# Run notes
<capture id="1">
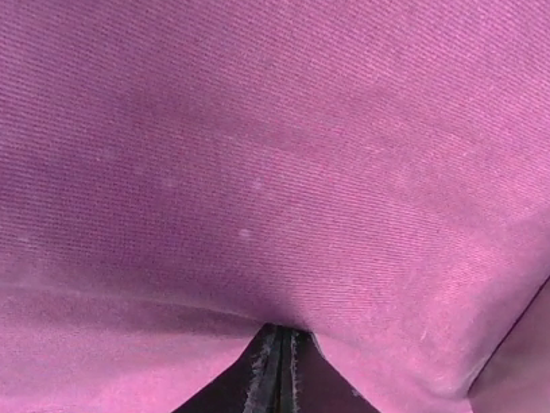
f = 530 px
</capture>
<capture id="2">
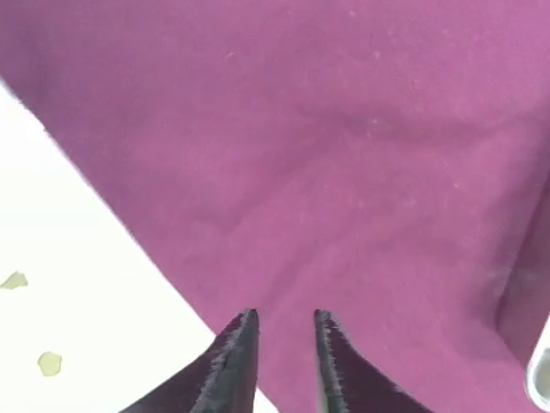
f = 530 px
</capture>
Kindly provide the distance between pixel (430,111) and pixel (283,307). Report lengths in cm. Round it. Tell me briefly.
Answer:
Straight-line distance, pixel (430,111) to pixel (283,307): 11 cm.
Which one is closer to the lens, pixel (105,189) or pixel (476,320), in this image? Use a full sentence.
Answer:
Between pixel (105,189) and pixel (476,320), the one more in the foreground is pixel (105,189).
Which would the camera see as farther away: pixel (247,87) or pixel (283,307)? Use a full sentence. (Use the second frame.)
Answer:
When pixel (247,87) and pixel (283,307) are compared by camera distance, the farther is pixel (283,307).
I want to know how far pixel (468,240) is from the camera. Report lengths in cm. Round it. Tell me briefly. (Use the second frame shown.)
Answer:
Along the camera's viewing axis, pixel (468,240) is 25 cm out.
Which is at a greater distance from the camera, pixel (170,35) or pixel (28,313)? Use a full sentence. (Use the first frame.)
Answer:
Comparing pixel (170,35) with pixel (28,313), the object at greater depth is pixel (28,313).
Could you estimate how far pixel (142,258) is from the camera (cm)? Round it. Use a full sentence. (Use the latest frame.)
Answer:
As far as I can tell, pixel (142,258) is 24 cm from the camera.
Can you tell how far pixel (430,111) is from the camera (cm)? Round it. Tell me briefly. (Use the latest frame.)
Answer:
The camera sees pixel (430,111) at a depth of 22 cm.
